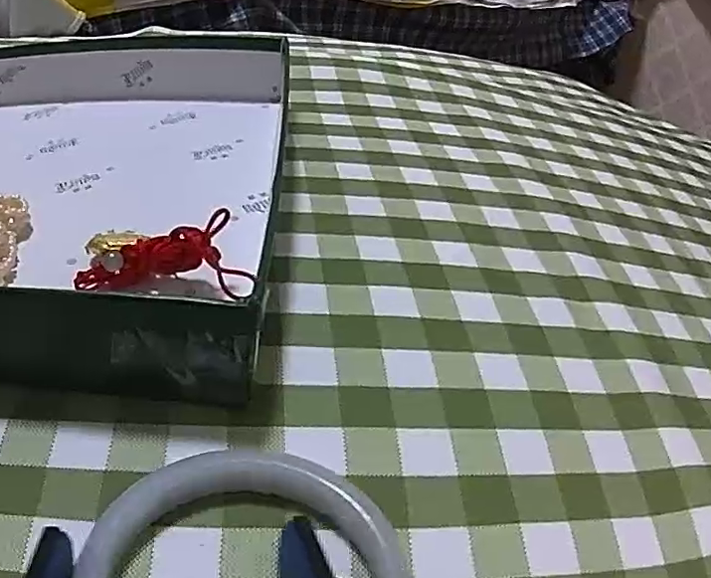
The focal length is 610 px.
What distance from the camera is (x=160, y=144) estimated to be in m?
0.253

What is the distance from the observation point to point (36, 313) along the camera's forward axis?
0.407ft

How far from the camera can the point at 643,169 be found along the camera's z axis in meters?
0.330

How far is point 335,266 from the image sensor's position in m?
0.201

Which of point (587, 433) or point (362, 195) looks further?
point (362, 195)

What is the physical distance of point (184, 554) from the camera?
11.5 centimetres

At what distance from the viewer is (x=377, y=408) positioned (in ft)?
0.511

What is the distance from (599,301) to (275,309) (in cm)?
11.9

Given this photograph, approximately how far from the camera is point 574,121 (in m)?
0.364

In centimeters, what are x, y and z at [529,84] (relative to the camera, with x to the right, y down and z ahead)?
(15.0, -16.8, 46.8)

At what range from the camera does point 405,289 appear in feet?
0.644

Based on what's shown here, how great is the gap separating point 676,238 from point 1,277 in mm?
289

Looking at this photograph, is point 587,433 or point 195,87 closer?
point 587,433

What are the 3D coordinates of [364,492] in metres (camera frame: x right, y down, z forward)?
(0.003, 0.044, 0.128)

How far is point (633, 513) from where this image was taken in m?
0.142

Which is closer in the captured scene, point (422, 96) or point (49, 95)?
point (49, 95)

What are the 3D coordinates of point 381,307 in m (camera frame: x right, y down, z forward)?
(0.008, 0.006, 0.187)

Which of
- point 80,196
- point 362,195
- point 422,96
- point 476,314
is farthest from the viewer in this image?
point 422,96

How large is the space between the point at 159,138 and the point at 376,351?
0.152 m

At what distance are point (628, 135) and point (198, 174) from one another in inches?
11.44

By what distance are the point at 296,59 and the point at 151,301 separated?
0.267 m

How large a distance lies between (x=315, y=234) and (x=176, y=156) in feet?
0.254

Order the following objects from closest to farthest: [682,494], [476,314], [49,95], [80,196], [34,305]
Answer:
1. [34,305]
2. [682,494]
3. [476,314]
4. [80,196]
5. [49,95]
